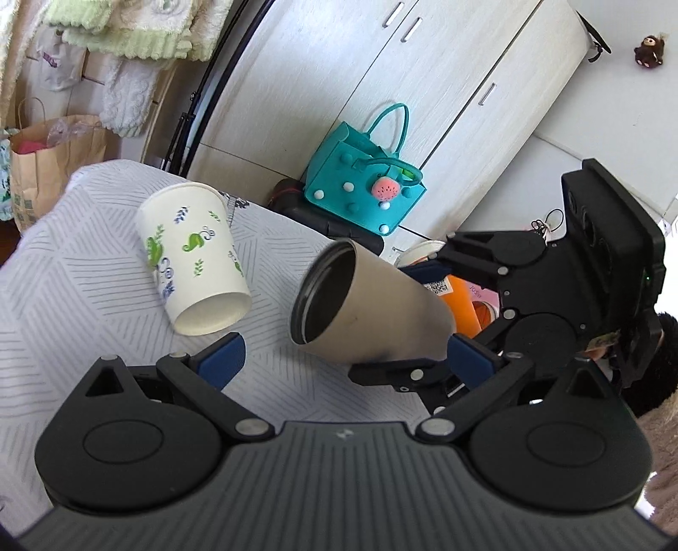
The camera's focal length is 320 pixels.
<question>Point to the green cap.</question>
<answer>This photo doesn't show any green cap.</answer>
<question>How far off is the point at (358, 173) from whoever took this picture? A rough figure will do.</question>
<answer>771 mm</answer>
<question>For the log: distance between the point at (253, 525) and the teal bag at (365, 191)? A rough figure will do.</question>
<answer>810 mm</answer>
<question>Distance of the point at (298, 22) relative to the point at (515, 184)? A rough figure will do.</question>
<answer>964 mm</answer>
